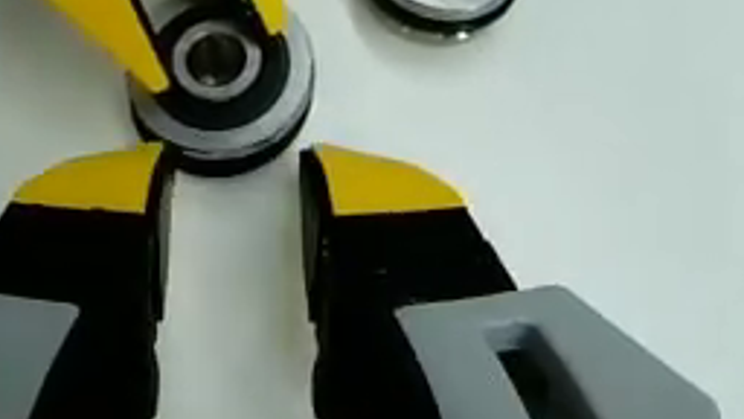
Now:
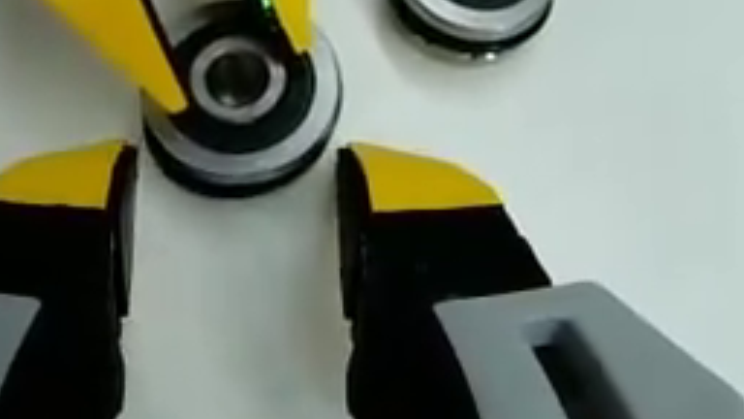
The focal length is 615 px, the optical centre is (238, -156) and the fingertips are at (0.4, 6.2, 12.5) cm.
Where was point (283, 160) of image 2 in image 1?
[259, 137]
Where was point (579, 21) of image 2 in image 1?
[549, 3]
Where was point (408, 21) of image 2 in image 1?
[380, 3]
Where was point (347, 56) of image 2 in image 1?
[320, 37]
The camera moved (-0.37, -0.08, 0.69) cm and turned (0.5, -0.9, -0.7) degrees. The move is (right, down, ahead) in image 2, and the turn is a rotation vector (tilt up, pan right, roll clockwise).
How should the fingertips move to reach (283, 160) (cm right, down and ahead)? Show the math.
Same point in image 1: (259, 137)
Lens distortion: too large to triangulate
Estimated depth ~ 10.8 cm
Right of the camera ~ 0.9 cm
Down from the camera ~ 6.1 cm
From the fingertips = (right, down, depth) - fingertips = (0.9, 6.1, 10.8) - (0.4, 6.2, 12.5) = (0.5, -0.1, -1.7) cm
Would closing now pinch that exact spot? yes
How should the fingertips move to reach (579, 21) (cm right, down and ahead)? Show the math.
Same point in image 1: (549, 3)
Lens distortion: too large to triangulate
Estimated depth ~ 13.8 cm
Right of the camera ~ 8.9 cm
Down from the camera ~ 4.6 cm
From the fingertips = (right, down, depth) - fingertips = (8.9, 4.6, 13.8) - (0.4, 6.2, 12.5) = (8.5, -1.6, 1.3) cm
Would closing now pinch that exact spot? no
